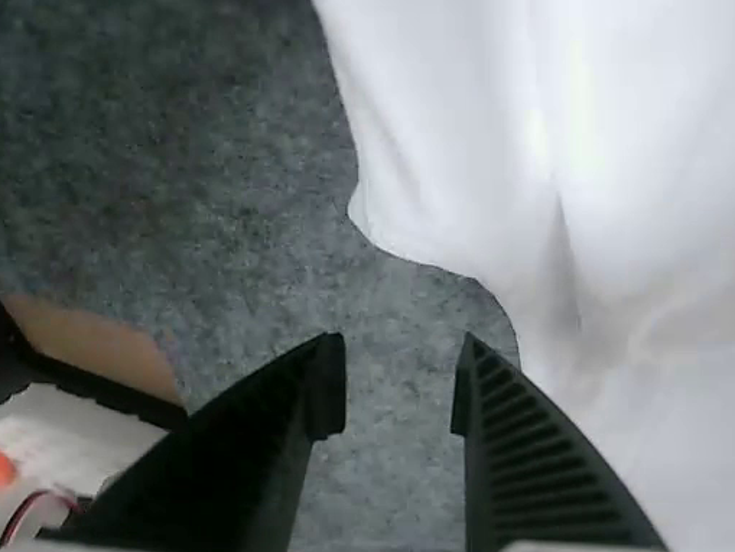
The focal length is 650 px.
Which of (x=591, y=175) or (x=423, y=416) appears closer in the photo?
(x=591, y=175)

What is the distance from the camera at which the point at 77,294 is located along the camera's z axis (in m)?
0.192

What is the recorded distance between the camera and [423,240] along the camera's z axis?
155mm

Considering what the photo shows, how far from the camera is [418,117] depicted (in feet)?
0.442

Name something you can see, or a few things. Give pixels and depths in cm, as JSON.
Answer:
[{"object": "white shirt", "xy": [607, 90], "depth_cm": 12.5}]

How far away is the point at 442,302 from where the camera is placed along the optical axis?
0.168 m

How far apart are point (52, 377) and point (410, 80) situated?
0.167m

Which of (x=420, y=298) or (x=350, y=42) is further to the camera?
(x=420, y=298)

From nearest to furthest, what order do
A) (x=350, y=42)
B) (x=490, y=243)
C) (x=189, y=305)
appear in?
(x=350, y=42) < (x=490, y=243) < (x=189, y=305)

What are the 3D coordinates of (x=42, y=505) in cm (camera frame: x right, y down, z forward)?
(-11.8, 8.3, 24.4)

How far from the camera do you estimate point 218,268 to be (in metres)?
0.175

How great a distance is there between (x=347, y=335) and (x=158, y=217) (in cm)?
5.9

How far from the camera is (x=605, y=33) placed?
0.118 metres

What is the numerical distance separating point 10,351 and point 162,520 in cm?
16.3

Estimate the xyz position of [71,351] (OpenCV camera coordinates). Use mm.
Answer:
(-96, 24, 216)

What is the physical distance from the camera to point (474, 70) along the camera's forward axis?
12.6 centimetres

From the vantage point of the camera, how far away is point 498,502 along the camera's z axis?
89 mm

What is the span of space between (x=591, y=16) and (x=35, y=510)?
0.797 feet
